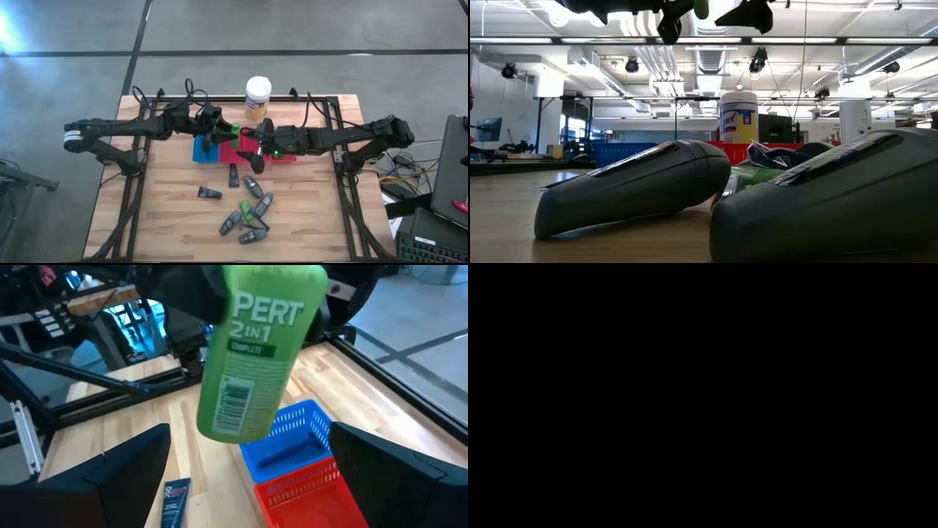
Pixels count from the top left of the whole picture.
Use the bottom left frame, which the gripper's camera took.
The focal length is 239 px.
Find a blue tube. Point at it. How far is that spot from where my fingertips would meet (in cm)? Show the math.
Where the fingertips would meet: at (256, 437), depth ≈ 10.9 cm
Blue tube: at (173, 502), depth ≈ 37.3 cm
Ahead = object depth - fingertip depth = 37.3 - 10.9 = 26.4 cm
Right of the fingertips ≈ -10.3 cm
Down from the fingertips ≈ 14.9 cm
Total distance = sqrt(ahead^2 + right^2 + down^2) = sqrt(26.4^2 + (-10.3)^2 + 14.9^2) = 32.0 cm
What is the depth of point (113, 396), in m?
0.596
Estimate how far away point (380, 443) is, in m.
0.081
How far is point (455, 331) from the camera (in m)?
2.016
